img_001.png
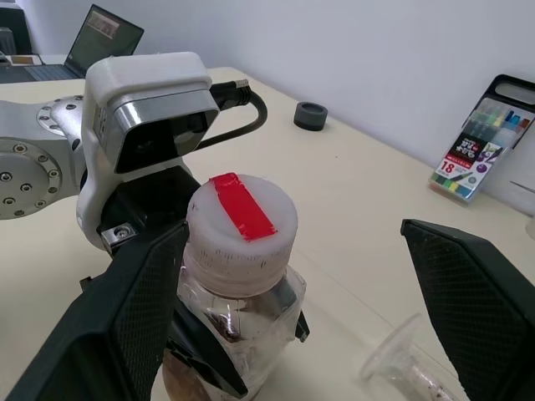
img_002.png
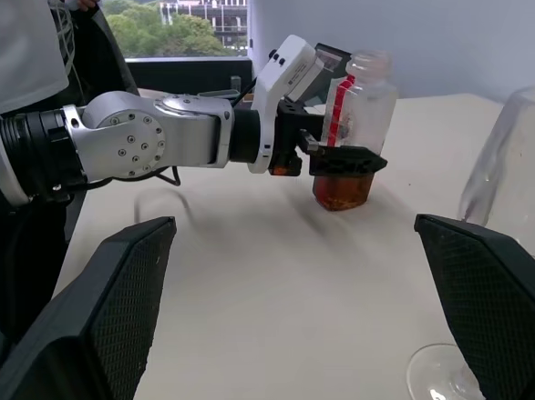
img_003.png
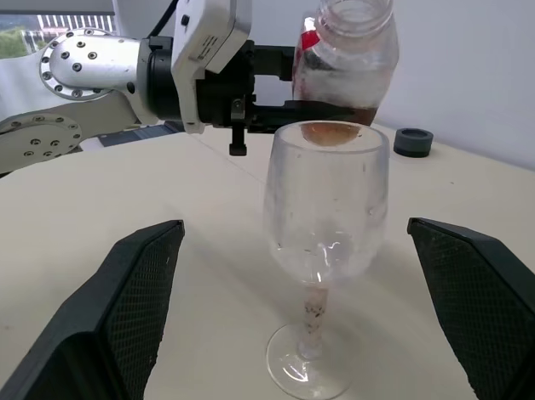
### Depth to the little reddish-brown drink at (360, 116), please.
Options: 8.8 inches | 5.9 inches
8.8 inches

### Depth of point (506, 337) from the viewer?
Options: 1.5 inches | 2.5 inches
2.5 inches

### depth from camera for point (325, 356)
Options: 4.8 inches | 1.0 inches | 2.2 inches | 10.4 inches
10.4 inches

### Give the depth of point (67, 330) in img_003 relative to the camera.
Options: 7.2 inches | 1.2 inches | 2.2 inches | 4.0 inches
2.2 inches

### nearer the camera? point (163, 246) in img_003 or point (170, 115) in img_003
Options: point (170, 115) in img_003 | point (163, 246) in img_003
point (163, 246) in img_003

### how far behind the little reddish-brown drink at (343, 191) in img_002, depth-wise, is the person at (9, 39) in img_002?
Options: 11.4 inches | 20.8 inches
11.4 inches

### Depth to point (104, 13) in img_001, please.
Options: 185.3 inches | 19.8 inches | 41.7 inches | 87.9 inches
41.7 inches

